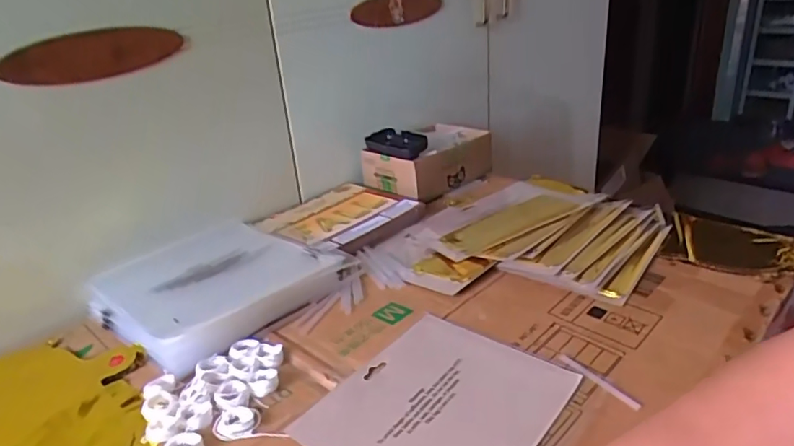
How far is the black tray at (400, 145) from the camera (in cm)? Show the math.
Opposite edges: (366, 136), (425, 149)
Real span ≈ 9.2 cm
Span in pixels = √((425 − 366)² + (149 − 136)²) = 60 px
Focal length ≈ 550 px
Depth = focal length × real span / span in pixels = 550 × 9.2 / 60 = 84.3 cm
